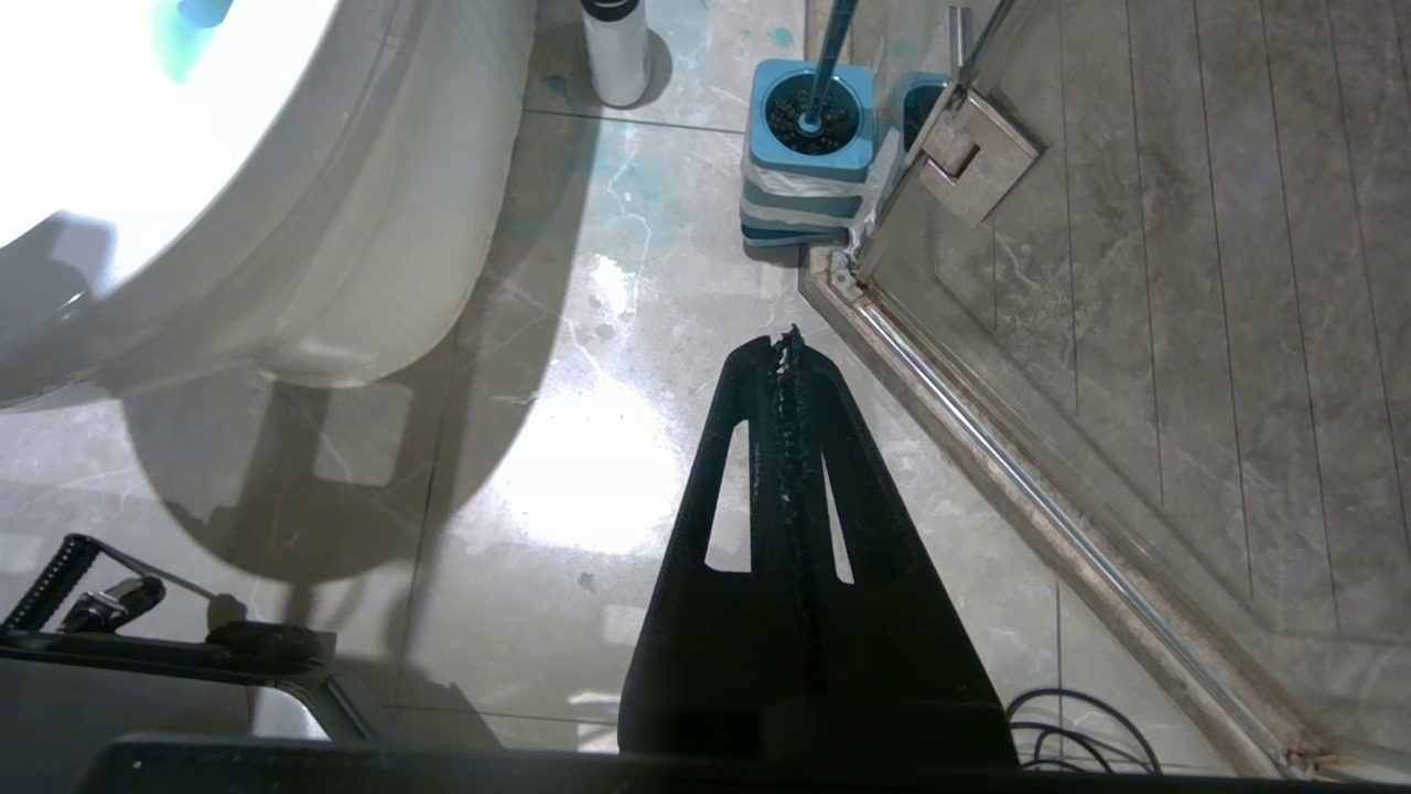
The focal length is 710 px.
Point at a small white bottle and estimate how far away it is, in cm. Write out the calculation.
Position in the image: (616, 50)
Edge pixels: (588, 56), (649, 47)
Span in the image = √((649 - 588)² + (56 - 47)²) = 62 px
Actual span ≈ 6.2 cm
Distance = focal length × actual span / span in the image = 710 × 6.2 / 62 = 71.0 cm
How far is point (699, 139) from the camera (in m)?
0.771
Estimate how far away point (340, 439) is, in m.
0.664
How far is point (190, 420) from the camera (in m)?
0.660
